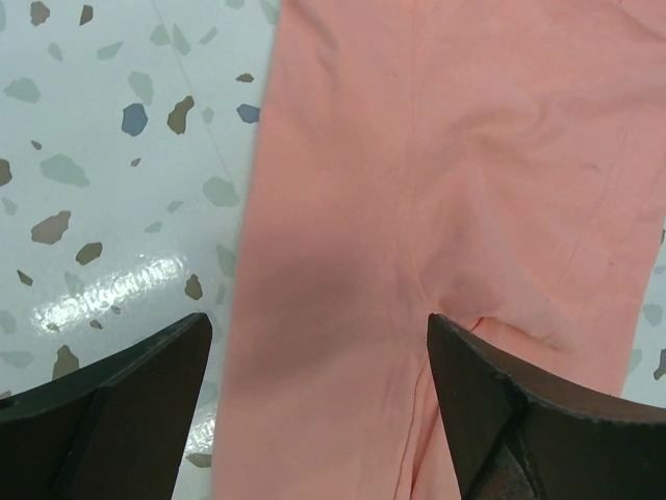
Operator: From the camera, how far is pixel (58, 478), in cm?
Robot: 6.6 cm.
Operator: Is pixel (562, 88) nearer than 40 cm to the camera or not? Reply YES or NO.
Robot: YES.
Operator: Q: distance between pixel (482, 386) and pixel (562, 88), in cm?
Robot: 20.1 cm.
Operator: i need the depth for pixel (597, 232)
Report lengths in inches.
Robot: 9.1 in.
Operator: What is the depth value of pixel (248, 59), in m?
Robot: 0.201 m.
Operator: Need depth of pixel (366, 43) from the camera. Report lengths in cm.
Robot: 20.8 cm.
